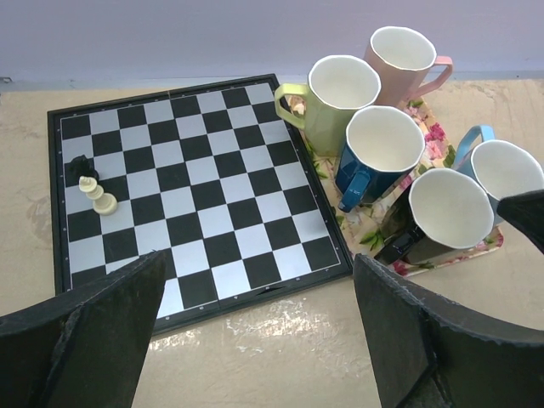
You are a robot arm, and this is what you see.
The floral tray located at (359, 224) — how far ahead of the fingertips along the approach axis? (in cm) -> In the pointing direction, the distance still to close between the jaws and the floral tray located at (359, 224) is 18.3 cm.
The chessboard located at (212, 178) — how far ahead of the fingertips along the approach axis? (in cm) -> In the pointing direction, the distance still to close between the jaws and the chessboard located at (212, 178) is 22.0 cm.
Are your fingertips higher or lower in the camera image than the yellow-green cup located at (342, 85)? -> In the camera image, the fingertips appear lower than the yellow-green cup located at (342, 85).
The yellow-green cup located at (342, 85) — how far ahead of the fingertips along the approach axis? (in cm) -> In the pointing direction, the distance still to close between the jaws and the yellow-green cup located at (342, 85) is 29.3 cm.
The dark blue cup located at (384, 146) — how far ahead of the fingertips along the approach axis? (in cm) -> In the pointing direction, the distance still to close between the jaws and the dark blue cup located at (384, 146) is 21.6 cm.
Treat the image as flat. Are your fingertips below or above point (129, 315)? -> The fingertips appear above point (129, 315) in the image.
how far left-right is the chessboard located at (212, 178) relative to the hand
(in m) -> The off-center distance of the chessboard located at (212, 178) from the gripper centerline is 0.070 m to the left.
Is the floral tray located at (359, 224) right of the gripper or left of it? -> From the hand's current position, the floral tray located at (359, 224) is to the right.
